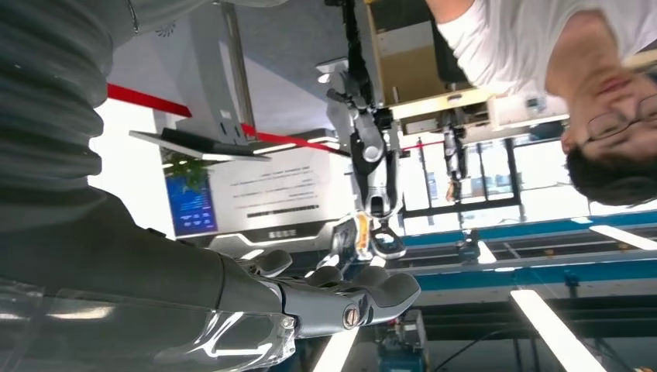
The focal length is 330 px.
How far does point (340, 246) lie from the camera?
17.252 ft

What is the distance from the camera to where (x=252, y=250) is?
26.577 feet

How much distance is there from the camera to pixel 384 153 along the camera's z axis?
178.6 centimetres
